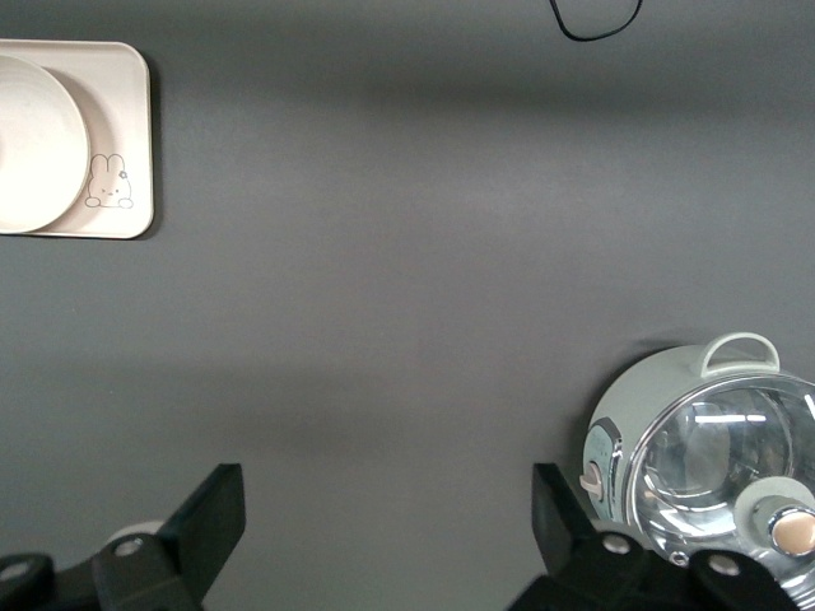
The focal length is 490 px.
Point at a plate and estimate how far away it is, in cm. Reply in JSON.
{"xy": [43, 133], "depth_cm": 58.0}
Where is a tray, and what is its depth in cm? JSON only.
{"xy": [106, 77], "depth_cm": 56.8}
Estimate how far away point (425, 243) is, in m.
0.57
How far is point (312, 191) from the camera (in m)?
0.57
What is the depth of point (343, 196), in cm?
57.3
